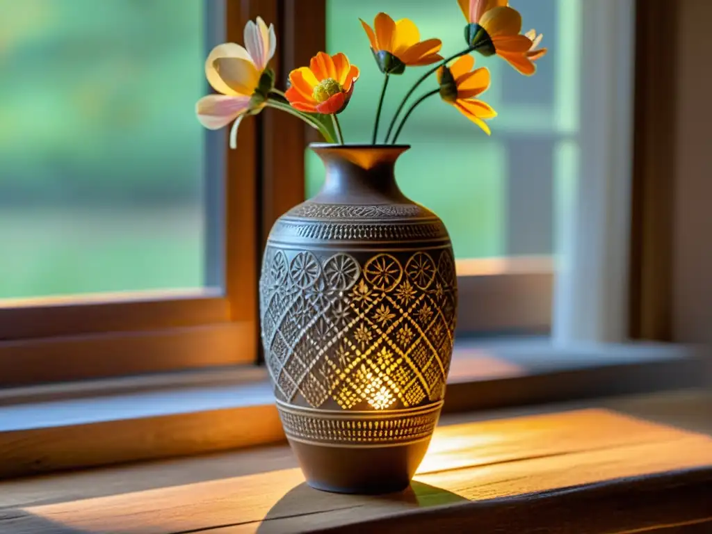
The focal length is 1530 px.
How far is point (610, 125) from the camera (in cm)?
147.3
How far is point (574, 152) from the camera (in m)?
1.476
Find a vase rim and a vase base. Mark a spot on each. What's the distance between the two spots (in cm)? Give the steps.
Vase rim: at (358, 146), depth ≈ 108.2 cm
Vase base: at (359, 466), depth ≈ 110.4 cm
Difference in the image plane ≈ 23.0 cm
Depth difference = 110.4 − 108.2 = 2.2 cm
Straight-line distance = √(difference in the image plane² + depth difference²) = √(23.0² + 2.2²) = 23.1 cm
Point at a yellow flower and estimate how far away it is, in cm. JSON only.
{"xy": [238, 76], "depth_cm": 111.6}
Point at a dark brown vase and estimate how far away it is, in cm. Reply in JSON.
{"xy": [359, 324], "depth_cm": 106.1}
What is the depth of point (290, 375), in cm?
109.1
